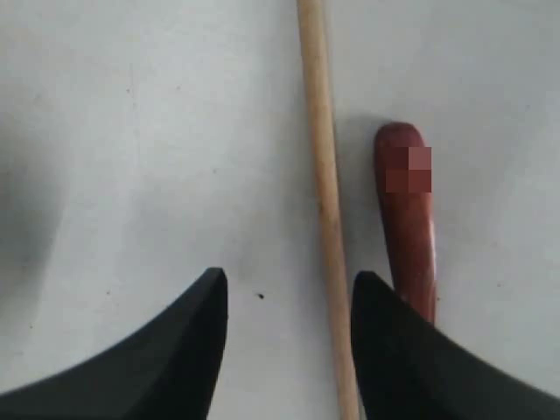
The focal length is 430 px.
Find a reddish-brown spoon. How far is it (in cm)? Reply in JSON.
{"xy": [407, 220], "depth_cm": 13.3}
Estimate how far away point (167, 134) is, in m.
0.131
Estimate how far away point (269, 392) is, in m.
0.153
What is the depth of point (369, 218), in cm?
13.7
